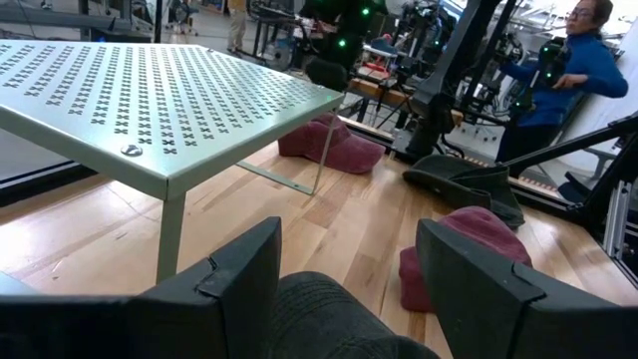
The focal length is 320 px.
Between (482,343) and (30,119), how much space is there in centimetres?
21.6

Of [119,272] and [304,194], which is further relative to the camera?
[304,194]

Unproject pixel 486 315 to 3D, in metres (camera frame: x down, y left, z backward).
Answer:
(0.029, -0.036, -0.069)

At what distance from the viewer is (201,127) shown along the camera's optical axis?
21.0cm

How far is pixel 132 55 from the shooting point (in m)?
0.33

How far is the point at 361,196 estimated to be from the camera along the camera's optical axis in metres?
0.53

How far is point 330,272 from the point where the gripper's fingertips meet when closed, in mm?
258

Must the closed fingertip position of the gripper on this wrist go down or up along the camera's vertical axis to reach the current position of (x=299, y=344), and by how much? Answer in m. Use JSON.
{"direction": "down", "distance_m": 0.095}

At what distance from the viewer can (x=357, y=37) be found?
54.2 centimetres

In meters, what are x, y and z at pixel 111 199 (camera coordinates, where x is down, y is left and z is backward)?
(0.020, 0.239, -0.364)

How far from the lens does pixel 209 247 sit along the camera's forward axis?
340mm

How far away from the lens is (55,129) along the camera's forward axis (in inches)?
6.29

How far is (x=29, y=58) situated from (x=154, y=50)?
0.15 metres

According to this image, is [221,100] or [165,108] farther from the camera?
[221,100]

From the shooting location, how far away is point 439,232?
0.301 ft

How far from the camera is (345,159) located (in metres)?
0.60

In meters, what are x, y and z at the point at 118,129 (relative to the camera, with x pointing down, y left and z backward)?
(-0.030, 0.113, -0.178)

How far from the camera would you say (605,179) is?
2.120 feet

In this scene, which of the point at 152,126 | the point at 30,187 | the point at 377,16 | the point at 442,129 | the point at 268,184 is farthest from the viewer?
the point at 442,129

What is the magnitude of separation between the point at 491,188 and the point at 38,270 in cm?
68.0

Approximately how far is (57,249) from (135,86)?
0.17 metres

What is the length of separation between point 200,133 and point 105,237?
196mm

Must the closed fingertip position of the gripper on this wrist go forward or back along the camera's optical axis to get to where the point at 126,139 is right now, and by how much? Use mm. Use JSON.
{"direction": "forward", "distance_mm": 60}

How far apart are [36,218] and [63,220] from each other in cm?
2.2

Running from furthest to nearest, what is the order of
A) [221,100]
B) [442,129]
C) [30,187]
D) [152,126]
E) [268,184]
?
1. [442,129]
2. [268,184]
3. [30,187]
4. [221,100]
5. [152,126]

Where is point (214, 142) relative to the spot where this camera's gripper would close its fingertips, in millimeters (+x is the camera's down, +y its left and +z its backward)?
(-43, 74, -84)

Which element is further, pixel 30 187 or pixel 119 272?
pixel 30 187
